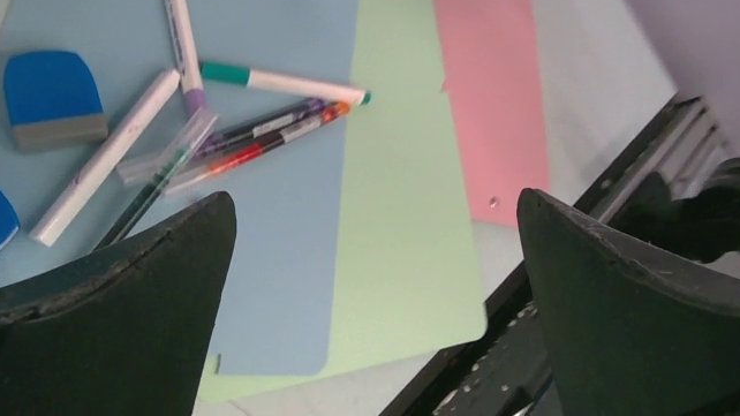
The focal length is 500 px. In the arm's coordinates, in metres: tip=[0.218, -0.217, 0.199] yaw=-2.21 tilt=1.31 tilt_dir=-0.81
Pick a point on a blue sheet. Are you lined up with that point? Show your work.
Blue sheet: pixel (276, 27)
Going straight down, the gripper lands at: (216, 270)
Gap right in the image ~ 0.022 m
Gap up in the image ~ 0.176 m
Image right, in the arm's axes = (cos(yaw), sin(yaw)) = (cos(-2.21), sin(-2.21)) = (-0.597, -0.803)
Image up, in the arm's axes = (-sin(yaw), cos(yaw)) = (0.803, -0.597)
Move = gap right * image right + gap up * image up = 0.022 * (-0.597, -0.803) + 0.176 * (0.803, -0.597) = (0.128, -0.123) m
Target = tip + move = (0.218, -0.217) + (0.128, -0.123) = (0.346, -0.340) m
Length of the move = sqrt(0.128**2 + (-0.123)**2) = 0.178 m
Lined up (within 0.02 m)? 0.178 >= 0.02, so no
